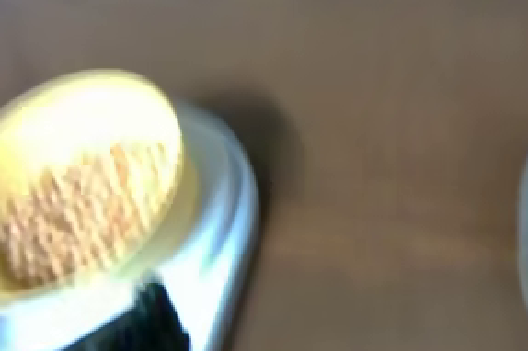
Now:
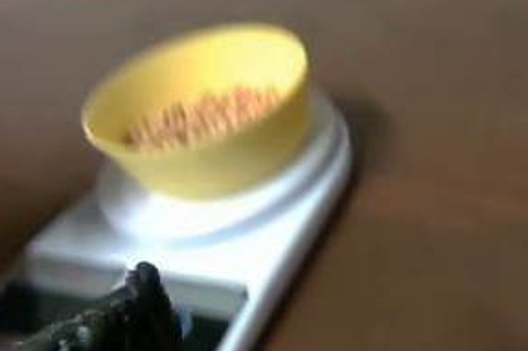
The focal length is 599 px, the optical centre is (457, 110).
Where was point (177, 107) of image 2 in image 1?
[46, 178]
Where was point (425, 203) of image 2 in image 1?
[343, 244]
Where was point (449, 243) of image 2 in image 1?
[372, 296]
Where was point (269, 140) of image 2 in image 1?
[158, 243]
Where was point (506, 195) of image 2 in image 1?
[424, 228]
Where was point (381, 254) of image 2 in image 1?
[305, 315]
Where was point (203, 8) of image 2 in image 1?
out of view
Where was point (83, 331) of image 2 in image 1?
on the gripper
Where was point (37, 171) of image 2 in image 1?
out of view
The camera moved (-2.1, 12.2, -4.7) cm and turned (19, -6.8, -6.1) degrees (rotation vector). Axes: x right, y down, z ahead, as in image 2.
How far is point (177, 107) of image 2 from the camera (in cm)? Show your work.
Match in image 1: (46, 178)
Lens distortion: too large to triangulate
Depth ≈ 36.2 cm
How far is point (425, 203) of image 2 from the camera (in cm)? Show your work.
Match in image 1: (343, 244)
Lens distortion: small
Without the rotation = (343, 244) rotated by (-19, 6.8, 6.1) degrees = (379, 462)
Disparity in y = 462 - 203 = 259 px
Pixels from centre = 462 - 110 = 352 px
Depth = (focal length · move down - pixels from centre · move ahead) / disparity = (599 · 12.2 - 352 · (-4.7)) / 259 = (7307.8 - (-1654.4)) / 259 = 8962.2 / 259 = 34.6 cm
